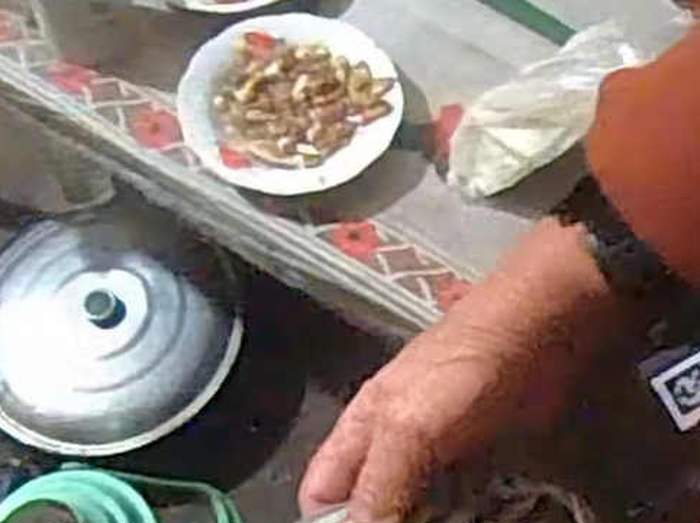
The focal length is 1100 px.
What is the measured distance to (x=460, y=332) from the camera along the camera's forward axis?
0.413 m

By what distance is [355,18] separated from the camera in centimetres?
92.9

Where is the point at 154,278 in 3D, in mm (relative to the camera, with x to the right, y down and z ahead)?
(-219, 19, 1241)

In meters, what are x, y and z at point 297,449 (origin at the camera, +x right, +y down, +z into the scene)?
(-0.059, 0.215, 1.261)

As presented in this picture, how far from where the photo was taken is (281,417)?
1246mm

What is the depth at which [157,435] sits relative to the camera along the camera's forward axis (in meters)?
1.200

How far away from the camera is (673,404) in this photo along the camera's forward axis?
0.402 meters

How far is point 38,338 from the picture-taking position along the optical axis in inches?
47.58

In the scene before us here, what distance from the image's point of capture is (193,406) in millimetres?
1211

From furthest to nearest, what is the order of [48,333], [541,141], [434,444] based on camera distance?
[48,333], [541,141], [434,444]

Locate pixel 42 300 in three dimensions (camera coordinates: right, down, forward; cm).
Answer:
(-33.9, 4.3, 123.0)

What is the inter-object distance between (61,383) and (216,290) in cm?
19.3

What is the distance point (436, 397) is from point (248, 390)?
2.771 feet

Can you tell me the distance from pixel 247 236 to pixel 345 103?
0.133 metres

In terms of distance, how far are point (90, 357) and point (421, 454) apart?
33.08 inches

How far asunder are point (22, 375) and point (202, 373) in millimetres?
190

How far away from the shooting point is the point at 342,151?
0.849 m

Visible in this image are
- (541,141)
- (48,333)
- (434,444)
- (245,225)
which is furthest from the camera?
(48,333)

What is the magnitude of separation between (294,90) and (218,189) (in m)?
0.103

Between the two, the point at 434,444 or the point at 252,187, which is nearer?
the point at 434,444

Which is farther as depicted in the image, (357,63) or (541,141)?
(357,63)

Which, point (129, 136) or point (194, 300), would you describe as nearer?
point (129, 136)

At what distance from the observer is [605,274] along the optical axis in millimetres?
393
